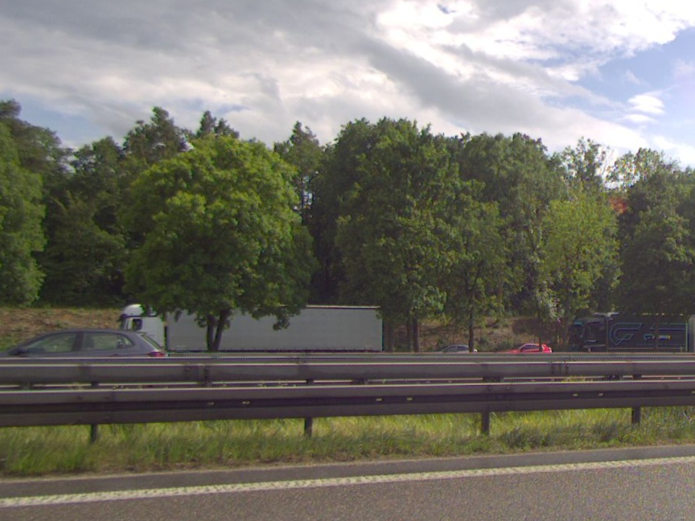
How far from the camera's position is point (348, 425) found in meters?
9.49

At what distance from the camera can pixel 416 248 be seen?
37644 millimetres

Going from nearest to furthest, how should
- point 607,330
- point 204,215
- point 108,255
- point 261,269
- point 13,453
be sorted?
point 13,453, point 204,215, point 261,269, point 607,330, point 108,255

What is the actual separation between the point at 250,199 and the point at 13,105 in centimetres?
5509

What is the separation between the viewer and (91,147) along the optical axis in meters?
81.4

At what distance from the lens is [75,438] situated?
25.4ft

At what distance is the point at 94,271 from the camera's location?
256ft

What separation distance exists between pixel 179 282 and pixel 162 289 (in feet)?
2.50

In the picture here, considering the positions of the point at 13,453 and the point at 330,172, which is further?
the point at 330,172

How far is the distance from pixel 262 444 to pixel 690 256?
42.8 metres

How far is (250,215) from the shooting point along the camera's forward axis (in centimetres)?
3548

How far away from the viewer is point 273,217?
3567 centimetres

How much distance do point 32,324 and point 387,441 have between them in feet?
201

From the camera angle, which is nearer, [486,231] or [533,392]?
[533,392]

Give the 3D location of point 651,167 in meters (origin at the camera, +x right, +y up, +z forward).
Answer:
(29.84, 9.04, 74.71)

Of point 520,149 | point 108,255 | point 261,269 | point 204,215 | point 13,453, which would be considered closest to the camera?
point 13,453

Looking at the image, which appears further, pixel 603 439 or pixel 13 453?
pixel 603 439

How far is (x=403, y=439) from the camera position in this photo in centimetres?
827

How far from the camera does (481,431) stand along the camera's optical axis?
8617mm

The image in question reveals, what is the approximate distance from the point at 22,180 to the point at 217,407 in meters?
56.4

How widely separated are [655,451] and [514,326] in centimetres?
6774

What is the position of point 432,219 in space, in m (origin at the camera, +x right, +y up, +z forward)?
(4.16, 1.97, 38.93)

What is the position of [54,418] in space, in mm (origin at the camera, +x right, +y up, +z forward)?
(-2560, -1385, 7808)
